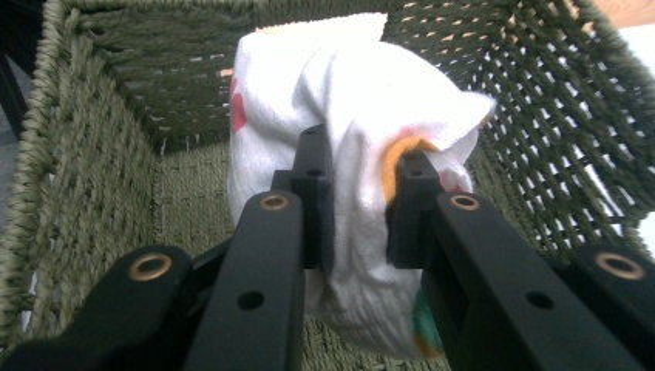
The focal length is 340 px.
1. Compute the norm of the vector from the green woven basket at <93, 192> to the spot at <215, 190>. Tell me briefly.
They're about 0.088 metres apart.
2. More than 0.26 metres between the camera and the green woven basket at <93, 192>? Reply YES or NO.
NO
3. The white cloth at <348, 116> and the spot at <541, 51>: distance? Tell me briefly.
Estimated: 0.166 metres.
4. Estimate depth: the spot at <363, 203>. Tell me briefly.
Close to 0.091 metres.
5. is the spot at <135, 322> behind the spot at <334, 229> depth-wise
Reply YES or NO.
NO
